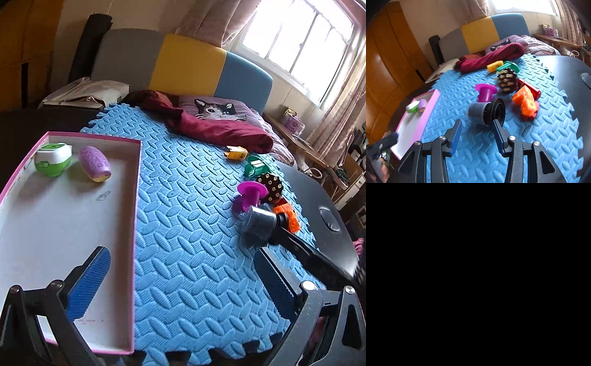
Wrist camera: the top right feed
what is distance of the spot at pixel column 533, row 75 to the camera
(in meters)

Roughly 0.225 m from the viewpoint.

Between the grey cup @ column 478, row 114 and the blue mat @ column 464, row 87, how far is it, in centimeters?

Straight line: 18.5 cm.

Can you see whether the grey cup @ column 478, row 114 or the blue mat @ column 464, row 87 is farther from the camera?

The blue mat is further.

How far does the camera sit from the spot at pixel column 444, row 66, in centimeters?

It's about 71.9 cm away.

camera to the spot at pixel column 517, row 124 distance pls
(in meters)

It's 0.147 m away.

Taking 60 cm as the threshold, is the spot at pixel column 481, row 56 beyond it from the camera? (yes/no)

Yes

